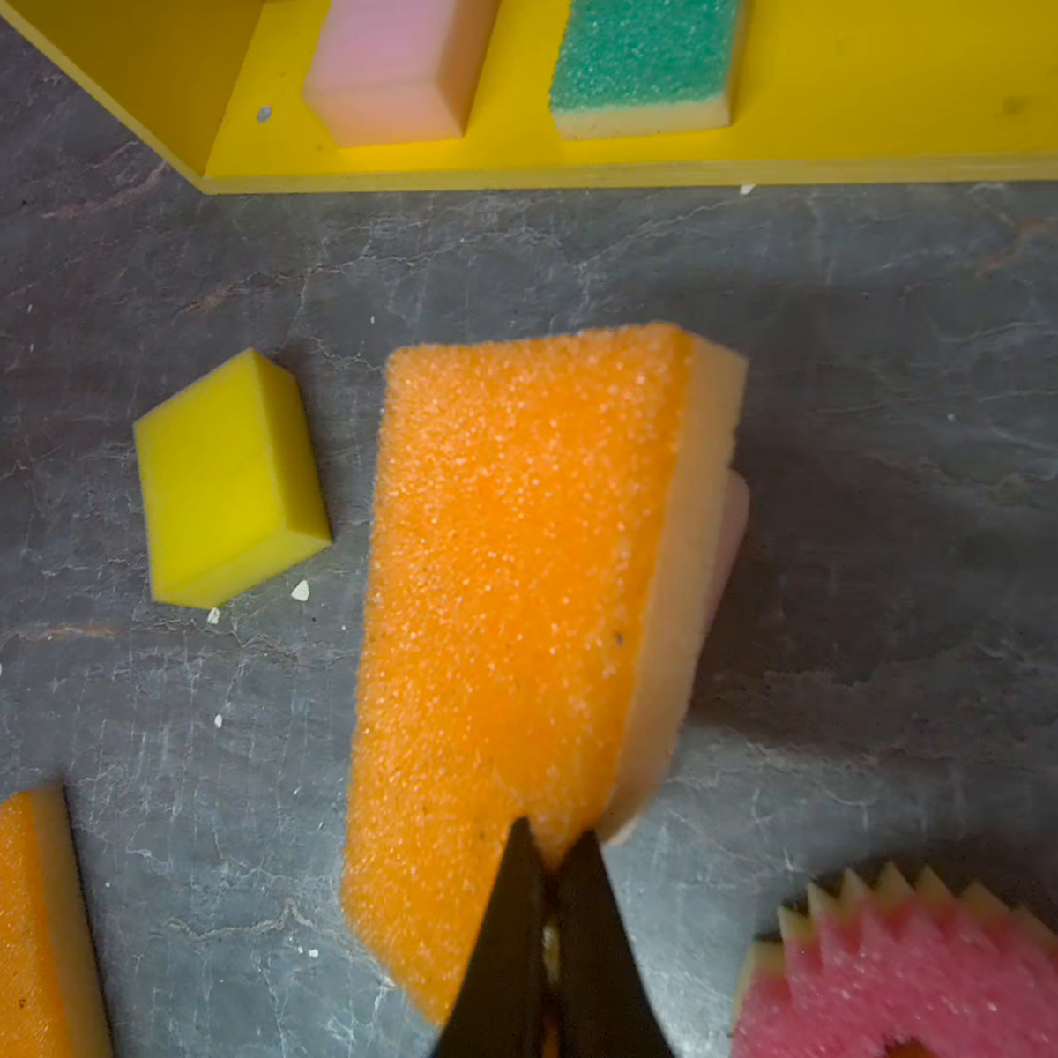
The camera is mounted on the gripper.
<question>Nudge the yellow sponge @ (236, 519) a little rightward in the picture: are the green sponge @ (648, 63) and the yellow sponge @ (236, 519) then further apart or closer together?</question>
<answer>closer together</answer>
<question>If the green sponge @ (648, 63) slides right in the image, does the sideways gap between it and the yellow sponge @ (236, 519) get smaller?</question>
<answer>no</answer>
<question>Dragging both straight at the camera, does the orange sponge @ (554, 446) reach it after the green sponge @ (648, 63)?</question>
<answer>no</answer>
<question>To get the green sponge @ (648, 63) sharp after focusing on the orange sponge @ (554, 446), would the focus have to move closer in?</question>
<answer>no</answer>
